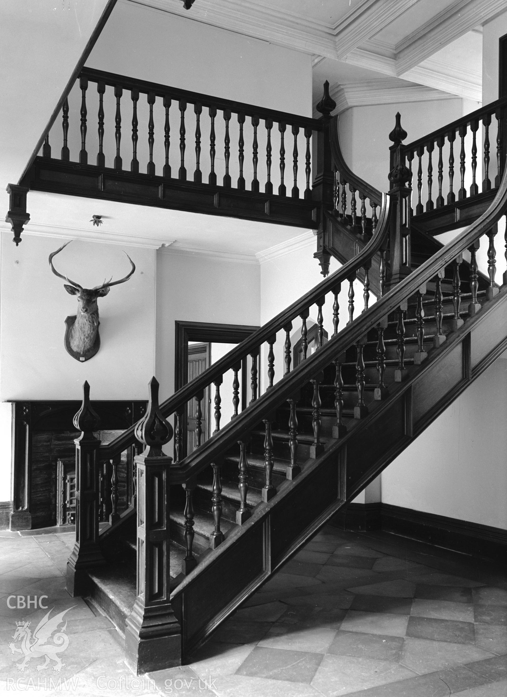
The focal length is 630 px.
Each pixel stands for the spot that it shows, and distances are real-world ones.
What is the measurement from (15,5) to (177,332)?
5.55 m

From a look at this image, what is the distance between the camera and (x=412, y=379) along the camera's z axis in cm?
427

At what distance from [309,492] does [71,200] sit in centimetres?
375

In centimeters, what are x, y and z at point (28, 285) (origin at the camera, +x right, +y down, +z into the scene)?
(-257, -72, 713)

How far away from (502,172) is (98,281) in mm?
4628

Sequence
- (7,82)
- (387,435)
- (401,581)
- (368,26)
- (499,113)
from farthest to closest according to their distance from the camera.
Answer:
(368,26)
(499,113)
(401,581)
(387,435)
(7,82)

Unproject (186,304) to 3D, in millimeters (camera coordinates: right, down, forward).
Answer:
(-881, -577, 8234)

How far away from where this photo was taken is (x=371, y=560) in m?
5.60

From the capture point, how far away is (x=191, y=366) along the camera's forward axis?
11781 mm

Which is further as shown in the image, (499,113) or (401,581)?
(499,113)

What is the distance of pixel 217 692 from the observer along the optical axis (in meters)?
3.11

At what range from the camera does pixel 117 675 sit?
130 inches

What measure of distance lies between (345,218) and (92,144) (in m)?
2.91

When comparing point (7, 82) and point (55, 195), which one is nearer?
point (7, 82)

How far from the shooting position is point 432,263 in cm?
437

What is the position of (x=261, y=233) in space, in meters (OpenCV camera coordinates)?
(0.10, -1.35, 7.34)

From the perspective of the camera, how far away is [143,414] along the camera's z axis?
7543 millimetres

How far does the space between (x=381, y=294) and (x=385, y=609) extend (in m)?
2.66

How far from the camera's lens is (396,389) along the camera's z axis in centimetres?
421

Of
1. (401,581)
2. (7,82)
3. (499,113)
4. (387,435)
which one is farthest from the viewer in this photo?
(499,113)

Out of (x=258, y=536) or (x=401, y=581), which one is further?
(x=401, y=581)

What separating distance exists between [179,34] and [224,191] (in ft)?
8.08

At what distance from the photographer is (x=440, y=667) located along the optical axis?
3387 millimetres
